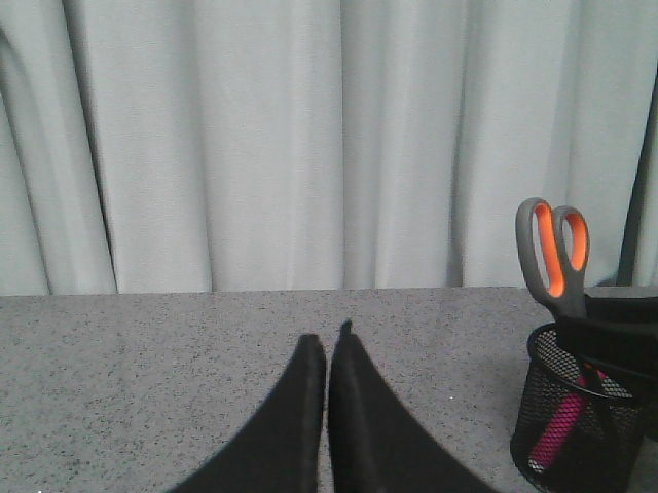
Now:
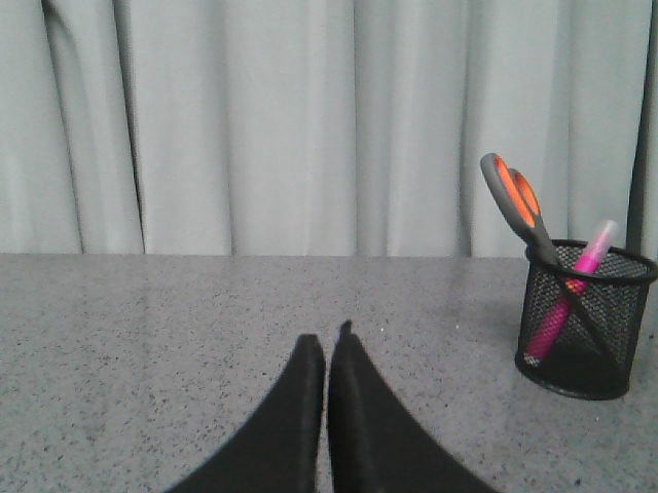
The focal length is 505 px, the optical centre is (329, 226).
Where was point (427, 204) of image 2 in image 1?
[418, 235]
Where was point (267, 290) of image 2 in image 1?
[249, 344]
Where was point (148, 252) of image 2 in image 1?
[121, 290]
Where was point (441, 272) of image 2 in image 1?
[432, 312]
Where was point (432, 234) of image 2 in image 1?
[423, 264]
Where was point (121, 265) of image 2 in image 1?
[91, 309]
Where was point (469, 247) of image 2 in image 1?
[461, 275]
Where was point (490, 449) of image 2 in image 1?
out of view
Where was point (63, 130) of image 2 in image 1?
[18, 162]
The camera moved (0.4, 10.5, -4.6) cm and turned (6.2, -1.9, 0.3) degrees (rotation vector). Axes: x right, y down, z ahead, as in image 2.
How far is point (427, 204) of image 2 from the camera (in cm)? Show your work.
In image 1: (418, 235)
Lens distortion: small
With the camera's turn undone = (418, 235) rotated by (-6.2, 1.9, -0.3) degrees = (436, 290)
Parallax in y = 290 - 204 = 86 px
Pixels from centre = 290 - 226 = 64 px
Depth = (focal length * move down - pixels from centre * move ahead) / parallax = (505 * 10.5 - 64 * (-4.6)) / 86 = (5302.5 - (-294.4)) / 86 = 5596.9 / 86 = 65.1 cm
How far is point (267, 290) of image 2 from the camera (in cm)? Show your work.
In image 1: (249, 344)
Lens distortion: small
With the camera's turn undone = (249, 344) rotated by (-6.2, 1.9, -0.3) degrees = (265, 403)
Parallax in y = 403 - 290 = 113 px
Pixels from centre = 403 - 226 = 177 px
Depth = (focal length * move down - pixels from centre * move ahead) / parallax = (505 * 10.5 - 177 * (-4.6)) / 113 = (5302.5 - (-814.2)) / 113 = 6116.7 / 113 = 54.1 cm
